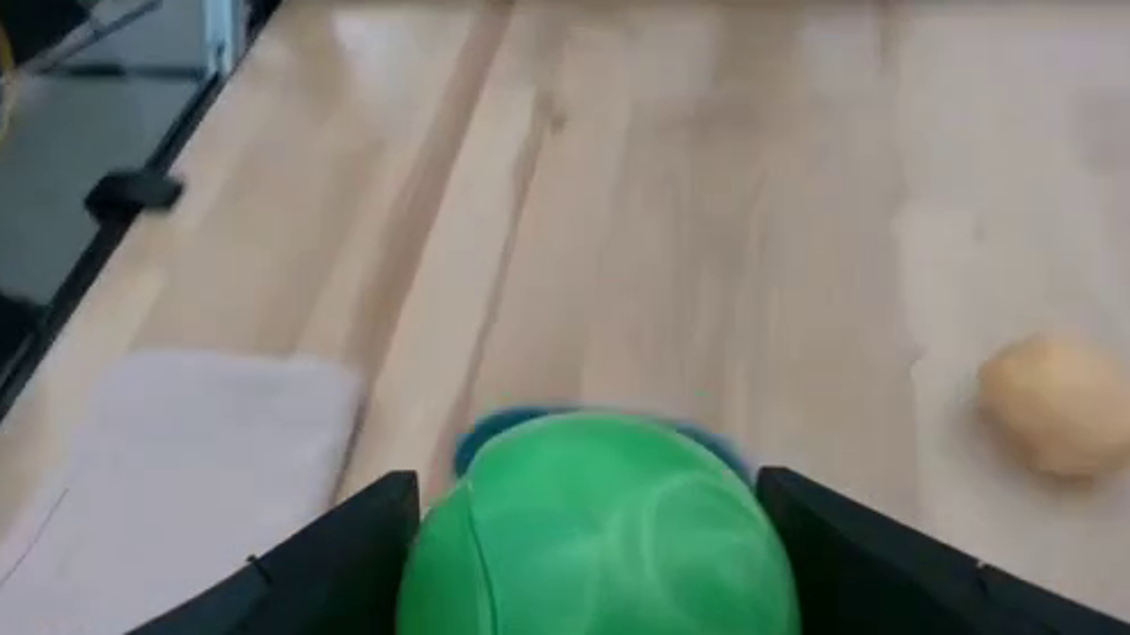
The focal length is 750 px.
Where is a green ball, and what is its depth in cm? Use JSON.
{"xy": [597, 588], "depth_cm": 7.3}
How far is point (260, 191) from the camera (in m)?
0.44
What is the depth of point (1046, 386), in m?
0.27
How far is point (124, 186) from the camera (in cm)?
44.4
